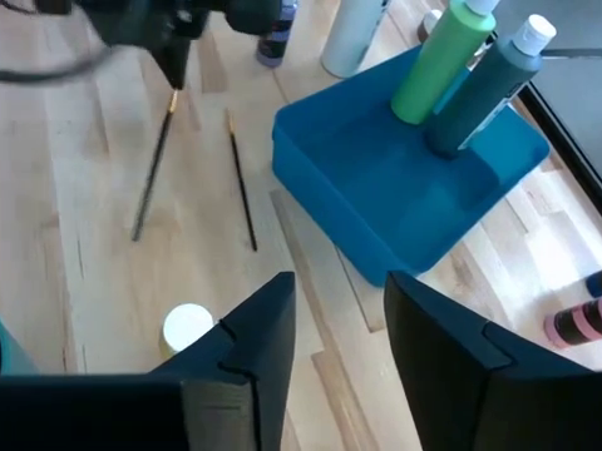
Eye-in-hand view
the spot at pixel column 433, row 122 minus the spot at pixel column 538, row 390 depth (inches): 16.3
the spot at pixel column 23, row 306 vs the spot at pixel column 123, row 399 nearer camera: spot at pixel column 123, row 399
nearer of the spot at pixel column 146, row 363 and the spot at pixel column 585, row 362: spot at pixel column 146, row 363
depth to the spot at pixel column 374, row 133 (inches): 18.3
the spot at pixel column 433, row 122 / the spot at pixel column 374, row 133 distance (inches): 2.7
